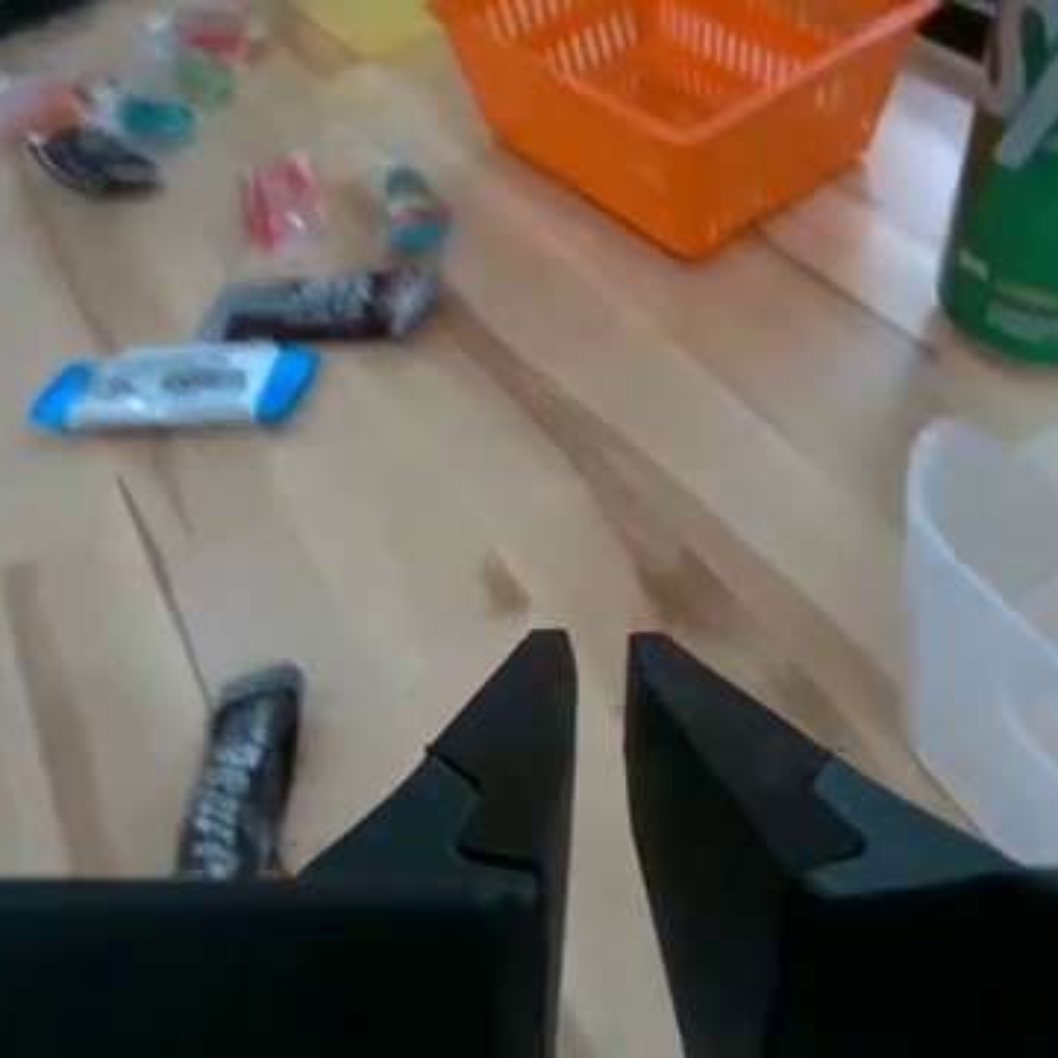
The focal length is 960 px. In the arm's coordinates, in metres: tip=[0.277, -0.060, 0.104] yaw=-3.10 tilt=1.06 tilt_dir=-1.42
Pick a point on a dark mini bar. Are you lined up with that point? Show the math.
Dark mini bar: pixel (242, 771)
Where the gripper would land if it went straight down: (687, 966)
Gap right in the picture: about -0.096 m
Gap up in the picture: about 0.042 m
Picture right, in the arm's axes = (cos(yaw), sin(yaw)) = (cos(-3.10), sin(-3.10)) = (-0.999, -0.042)
Picture up, in the arm's axes = (-sin(yaw), cos(yaw)) = (0.042, -0.999)
Move = gap right * picture right + gap up * picture up = -0.096 * (-0.999, -0.042) + 0.042 * (0.042, -0.999) = (0.098, -0.038) m
Target = tip + move = (0.277, -0.060) + (0.098, -0.038) = (0.375, -0.098) m
Length of the move = sqrt(0.098^2 + (-0.038)^2) = 0.105 m
Lined up (within 0.02 m)? 0.105 >= 0.02, so no
